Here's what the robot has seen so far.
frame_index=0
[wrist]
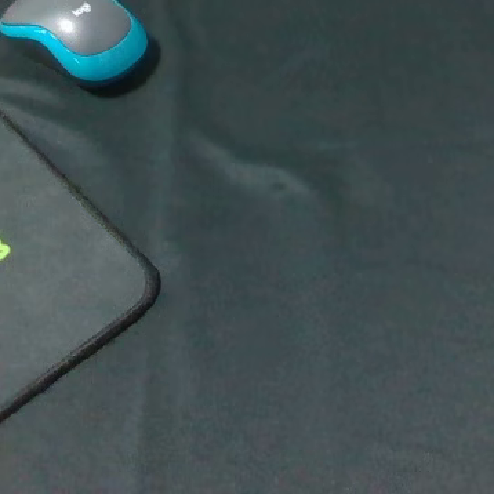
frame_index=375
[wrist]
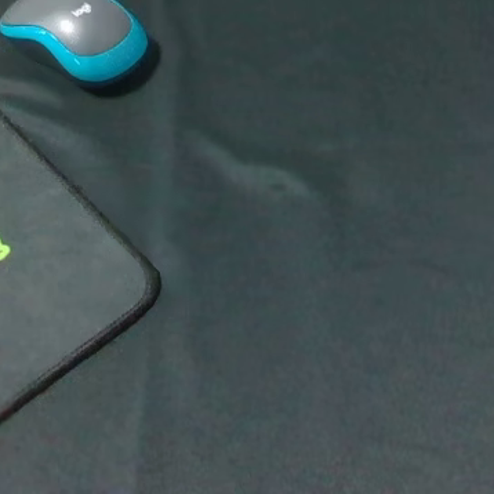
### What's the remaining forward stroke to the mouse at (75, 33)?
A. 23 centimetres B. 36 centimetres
B.

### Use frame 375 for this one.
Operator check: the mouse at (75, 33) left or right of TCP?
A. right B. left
B.

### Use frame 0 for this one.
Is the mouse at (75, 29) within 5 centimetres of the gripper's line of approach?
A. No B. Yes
A.

